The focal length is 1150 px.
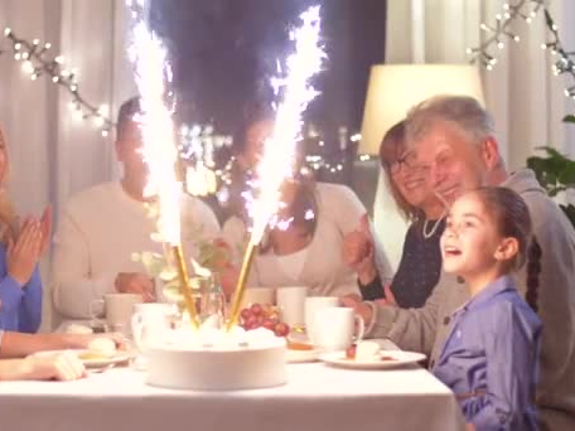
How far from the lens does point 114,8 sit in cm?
402

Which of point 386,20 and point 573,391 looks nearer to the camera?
point 573,391

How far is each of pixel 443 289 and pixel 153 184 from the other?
785 mm

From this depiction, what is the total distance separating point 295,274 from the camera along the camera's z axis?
11.4 feet

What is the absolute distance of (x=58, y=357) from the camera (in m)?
1.94

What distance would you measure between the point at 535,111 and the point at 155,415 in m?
2.55

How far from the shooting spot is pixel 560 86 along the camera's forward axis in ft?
13.2

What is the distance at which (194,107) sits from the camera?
4099 mm

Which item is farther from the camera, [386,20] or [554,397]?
[386,20]

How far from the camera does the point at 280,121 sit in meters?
2.00

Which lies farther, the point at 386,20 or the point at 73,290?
the point at 386,20

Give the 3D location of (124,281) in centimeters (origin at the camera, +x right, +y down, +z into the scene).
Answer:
(-44, 18, 312)

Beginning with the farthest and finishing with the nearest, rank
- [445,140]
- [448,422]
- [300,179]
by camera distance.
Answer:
[300,179] > [445,140] > [448,422]

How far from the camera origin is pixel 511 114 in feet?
13.5

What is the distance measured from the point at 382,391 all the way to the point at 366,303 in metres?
1.04

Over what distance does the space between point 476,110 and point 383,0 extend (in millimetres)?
1435

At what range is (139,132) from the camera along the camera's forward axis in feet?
11.4

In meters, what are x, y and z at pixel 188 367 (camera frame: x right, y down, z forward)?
(-0.16, 0.25, 1.86)

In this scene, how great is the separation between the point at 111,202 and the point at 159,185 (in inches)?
63.8

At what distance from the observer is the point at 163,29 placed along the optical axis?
4.14m

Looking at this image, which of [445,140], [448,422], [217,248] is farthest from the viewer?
[445,140]

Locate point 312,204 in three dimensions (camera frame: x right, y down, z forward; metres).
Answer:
(0.08, -0.03, 3.60)

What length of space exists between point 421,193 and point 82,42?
139cm
